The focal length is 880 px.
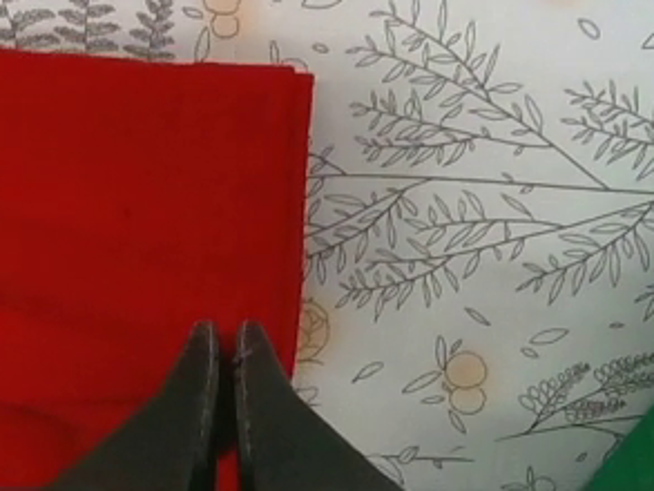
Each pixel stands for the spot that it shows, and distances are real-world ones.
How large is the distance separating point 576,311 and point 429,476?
56 millimetres

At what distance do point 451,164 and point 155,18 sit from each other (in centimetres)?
8.0

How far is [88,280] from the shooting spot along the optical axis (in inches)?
8.47

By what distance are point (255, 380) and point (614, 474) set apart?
0.136 meters

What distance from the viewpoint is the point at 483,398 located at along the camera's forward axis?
22.5 centimetres

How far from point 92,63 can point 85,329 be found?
66 mm

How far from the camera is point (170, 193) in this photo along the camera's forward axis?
0.695 feet

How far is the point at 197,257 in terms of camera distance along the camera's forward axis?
0.705 feet

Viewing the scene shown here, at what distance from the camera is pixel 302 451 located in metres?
0.090

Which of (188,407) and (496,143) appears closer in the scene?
(188,407)

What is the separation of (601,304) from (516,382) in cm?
2.8

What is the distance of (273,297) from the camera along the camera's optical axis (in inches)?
8.56

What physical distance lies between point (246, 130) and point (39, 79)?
5.2cm

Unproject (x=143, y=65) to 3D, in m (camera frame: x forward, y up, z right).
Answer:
(0.208, 0.043, -0.044)

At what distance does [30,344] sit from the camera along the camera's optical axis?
21.8 centimetres

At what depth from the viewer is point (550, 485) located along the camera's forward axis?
0.230 m

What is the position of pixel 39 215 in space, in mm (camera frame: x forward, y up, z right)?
(212, 8, -72)

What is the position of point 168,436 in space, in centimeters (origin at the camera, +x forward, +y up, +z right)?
(9.3, -2.0, -1.7)

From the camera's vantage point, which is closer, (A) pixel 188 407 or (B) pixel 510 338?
(A) pixel 188 407

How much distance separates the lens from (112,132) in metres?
0.209
